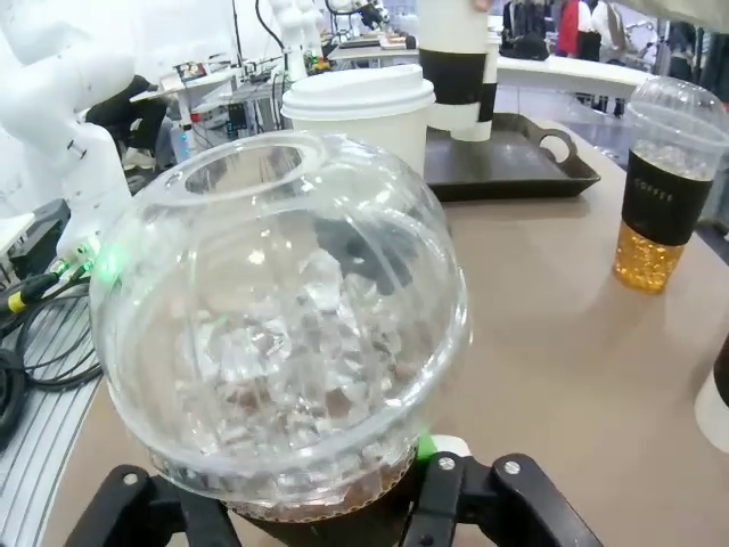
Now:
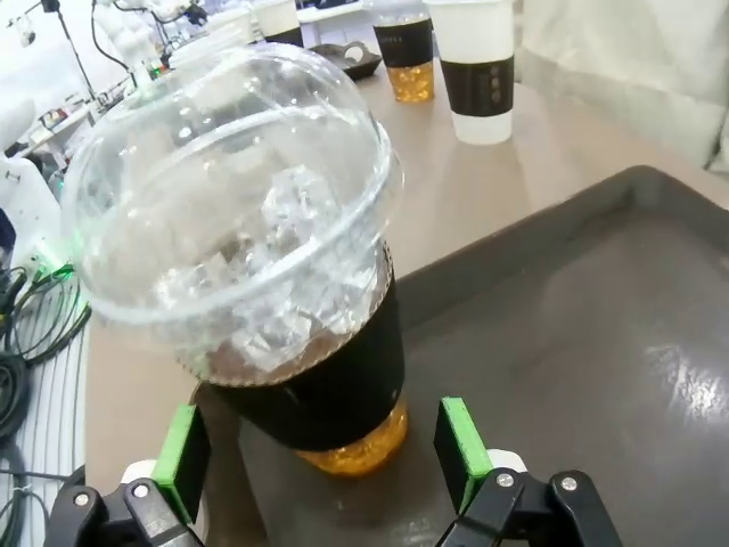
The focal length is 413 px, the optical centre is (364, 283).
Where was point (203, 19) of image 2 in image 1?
[376, 24]
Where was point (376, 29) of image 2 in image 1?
[635, 161]
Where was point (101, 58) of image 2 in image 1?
[259, 27]
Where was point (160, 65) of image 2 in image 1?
[319, 54]
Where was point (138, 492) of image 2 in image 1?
on the gripper
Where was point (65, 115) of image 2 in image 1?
[204, 73]
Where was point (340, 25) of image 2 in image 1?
[520, 80]
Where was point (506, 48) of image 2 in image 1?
out of view
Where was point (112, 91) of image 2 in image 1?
[262, 64]
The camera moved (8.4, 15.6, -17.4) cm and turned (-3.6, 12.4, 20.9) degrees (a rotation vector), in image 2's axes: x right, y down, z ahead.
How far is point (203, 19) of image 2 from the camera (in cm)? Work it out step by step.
In image 1: (376, 24)
Lens distortion: too large to triangulate
Estimated depth ≈ 205.2 cm
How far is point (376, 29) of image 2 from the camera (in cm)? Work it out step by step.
In image 1: (635, 161)
Lens distortion: too large to triangulate
Estimated depth ≈ 45.4 cm
